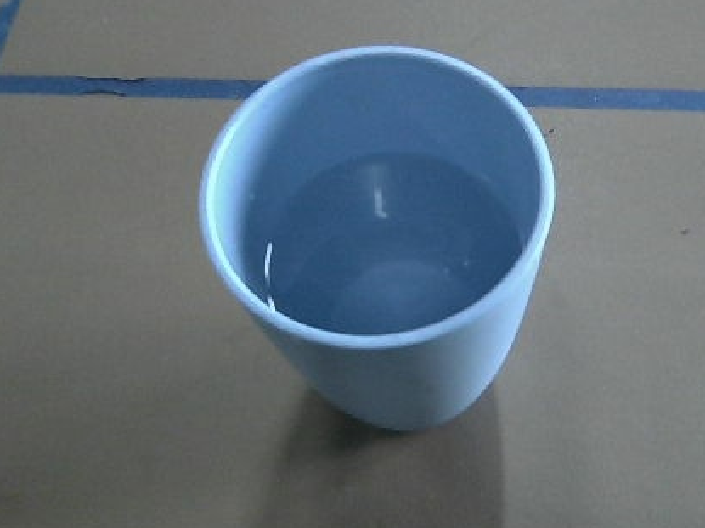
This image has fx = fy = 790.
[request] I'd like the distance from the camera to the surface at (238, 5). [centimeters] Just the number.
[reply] 36.2
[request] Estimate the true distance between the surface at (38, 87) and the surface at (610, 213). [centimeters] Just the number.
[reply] 24.5
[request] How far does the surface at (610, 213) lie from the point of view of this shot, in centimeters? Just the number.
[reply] 28.4
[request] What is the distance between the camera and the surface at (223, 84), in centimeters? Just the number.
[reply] 34.0
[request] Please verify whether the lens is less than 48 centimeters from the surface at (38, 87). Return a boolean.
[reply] True
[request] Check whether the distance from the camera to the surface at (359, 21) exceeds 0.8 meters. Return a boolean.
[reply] False
